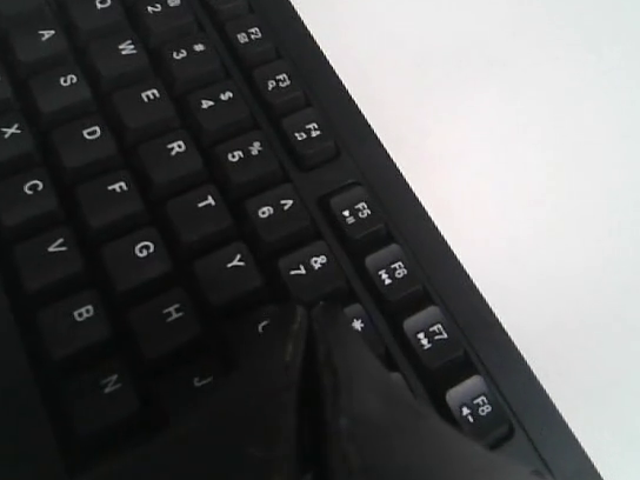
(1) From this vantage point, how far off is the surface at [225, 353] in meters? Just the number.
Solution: 0.141
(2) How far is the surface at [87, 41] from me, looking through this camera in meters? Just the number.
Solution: 0.169
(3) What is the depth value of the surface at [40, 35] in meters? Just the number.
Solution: 0.166
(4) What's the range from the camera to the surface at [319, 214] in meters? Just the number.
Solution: 0.157
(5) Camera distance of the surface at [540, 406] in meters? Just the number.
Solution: 0.145
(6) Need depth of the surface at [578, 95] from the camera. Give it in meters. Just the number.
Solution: 0.212
